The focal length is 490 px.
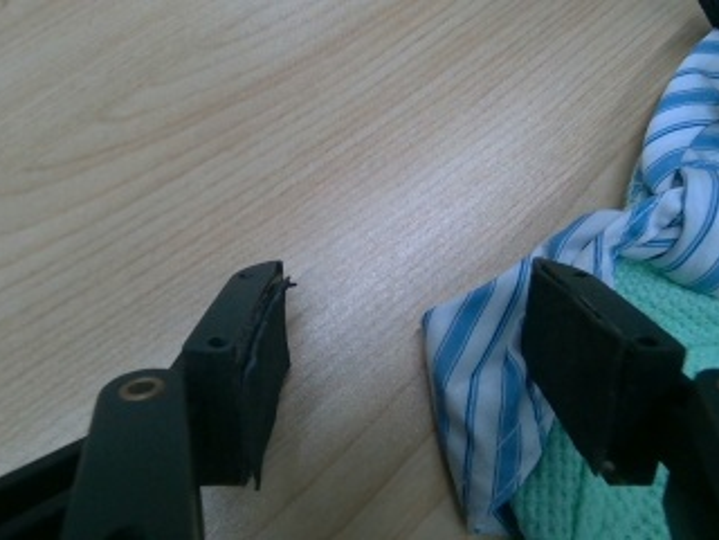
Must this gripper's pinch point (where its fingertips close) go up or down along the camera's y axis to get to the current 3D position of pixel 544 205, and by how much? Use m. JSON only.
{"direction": "up", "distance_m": 0.024}

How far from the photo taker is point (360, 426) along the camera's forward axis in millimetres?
107

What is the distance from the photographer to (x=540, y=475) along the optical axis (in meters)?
0.095

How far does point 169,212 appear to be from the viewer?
11.9 centimetres

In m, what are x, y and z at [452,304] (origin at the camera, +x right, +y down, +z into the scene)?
(0.021, 0.008, 0.108)

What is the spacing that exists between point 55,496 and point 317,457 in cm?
5.3

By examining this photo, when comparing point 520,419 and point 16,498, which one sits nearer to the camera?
point 16,498

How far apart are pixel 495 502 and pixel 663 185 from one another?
7.9cm

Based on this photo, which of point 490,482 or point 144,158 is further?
point 144,158

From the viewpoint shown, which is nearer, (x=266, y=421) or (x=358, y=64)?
(x=266, y=421)

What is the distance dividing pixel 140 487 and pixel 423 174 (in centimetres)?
9.7

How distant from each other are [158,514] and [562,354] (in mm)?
62

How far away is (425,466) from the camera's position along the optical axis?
4.12 inches

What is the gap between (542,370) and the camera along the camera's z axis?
85 millimetres

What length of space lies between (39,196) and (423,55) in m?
0.107

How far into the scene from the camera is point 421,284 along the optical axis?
11.7 centimetres

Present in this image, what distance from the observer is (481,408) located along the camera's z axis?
0.320 ft

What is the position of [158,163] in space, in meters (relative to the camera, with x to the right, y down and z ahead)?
(-0.051, -0.027, 0.123)

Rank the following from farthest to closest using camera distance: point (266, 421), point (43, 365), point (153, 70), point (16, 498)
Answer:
point (153, 70) → point (43, 365) → point (266, 421) → point (16, 498)

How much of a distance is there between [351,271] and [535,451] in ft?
0.180

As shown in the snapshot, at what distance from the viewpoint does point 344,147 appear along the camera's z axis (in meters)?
0.127

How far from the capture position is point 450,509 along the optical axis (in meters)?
0.102

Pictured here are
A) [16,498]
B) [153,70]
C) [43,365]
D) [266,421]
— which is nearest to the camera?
[16,498]

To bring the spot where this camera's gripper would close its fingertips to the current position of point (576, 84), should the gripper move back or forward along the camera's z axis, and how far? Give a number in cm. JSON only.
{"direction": "forward", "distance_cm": 2.2}

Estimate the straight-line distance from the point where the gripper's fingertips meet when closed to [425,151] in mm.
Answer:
42

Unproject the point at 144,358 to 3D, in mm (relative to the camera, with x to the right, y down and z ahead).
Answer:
(-48, 20, 109)

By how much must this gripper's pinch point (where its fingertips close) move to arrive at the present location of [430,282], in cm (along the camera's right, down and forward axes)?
(0.8, -0.5, 0.3)
